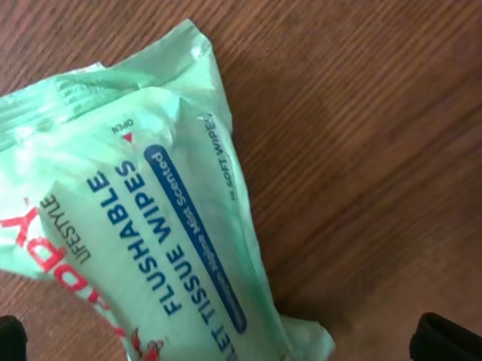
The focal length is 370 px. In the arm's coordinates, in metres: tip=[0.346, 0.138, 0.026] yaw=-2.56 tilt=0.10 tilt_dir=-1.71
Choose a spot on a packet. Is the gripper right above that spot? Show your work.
Packet: pixel (70, 186)
Going straight down, the gripper lands at: (228, 337)
Offset right in the image ≈ -0.031 m
Offset up in the image ≈ 0.043 m
Image right, in the arm's axes = (cos(yaw), sin(yaw)) = (cos(-2.56), sin(-2.56)) = (-0.836, -0.549)
Image up, in the arm's axes = (-sin(yaw), cos(yaw)) = (0.549, -0.836)
Move = offset right × image right + offset up × image up = -0.031 × (-0.836, -0.549) + 0.043 × (0.549, -0.836) = (0.050, -0.019) m
Target = tip + move = (0.346, 0.138) + (0.050, -0.019) = (0.396, 0.119) m
Distance to move = √(0.050² + (-0.019)²) = 0.053 m
Lined up (within 0.02 m)? 0.053 ≥ 0.02, so no
